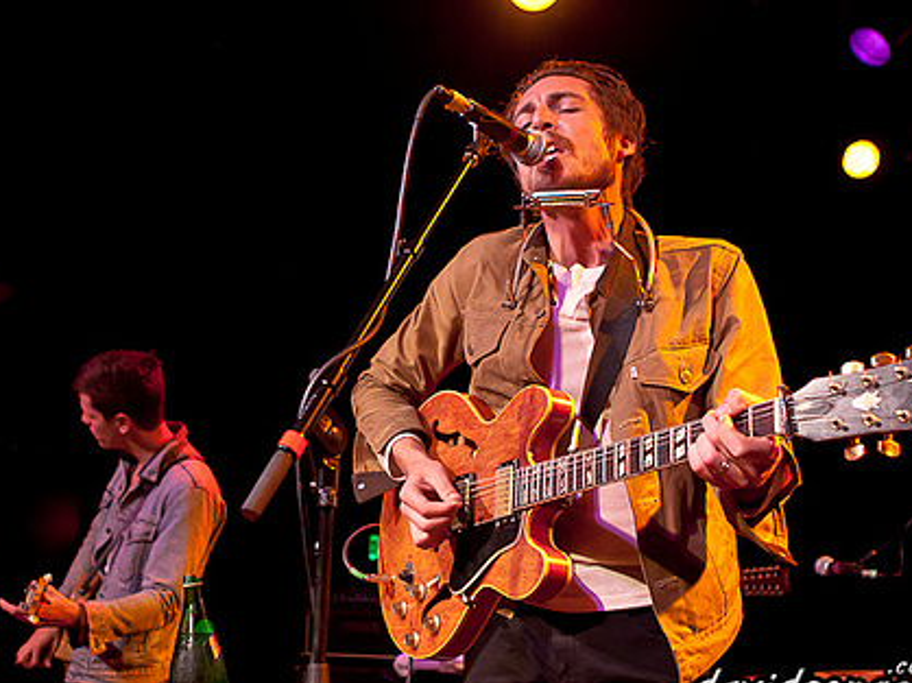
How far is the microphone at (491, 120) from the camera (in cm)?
237.1
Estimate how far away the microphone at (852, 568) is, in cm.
494.9
